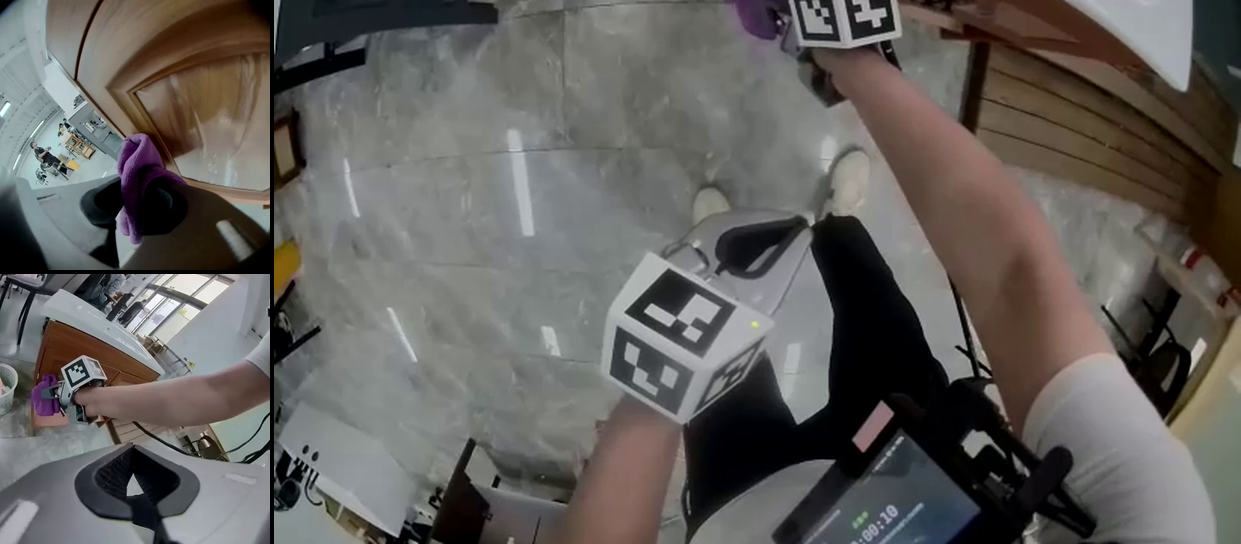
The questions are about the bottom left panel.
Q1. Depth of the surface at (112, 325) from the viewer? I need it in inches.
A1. 18.8 in.

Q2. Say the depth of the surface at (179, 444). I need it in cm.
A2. 209.6 cm.

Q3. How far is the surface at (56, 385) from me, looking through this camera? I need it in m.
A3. 0.215 m.

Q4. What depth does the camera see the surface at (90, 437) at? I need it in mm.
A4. 875 mm.

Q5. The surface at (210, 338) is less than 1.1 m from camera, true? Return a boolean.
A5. False

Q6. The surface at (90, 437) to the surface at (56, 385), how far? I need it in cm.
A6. 76.0 cm.

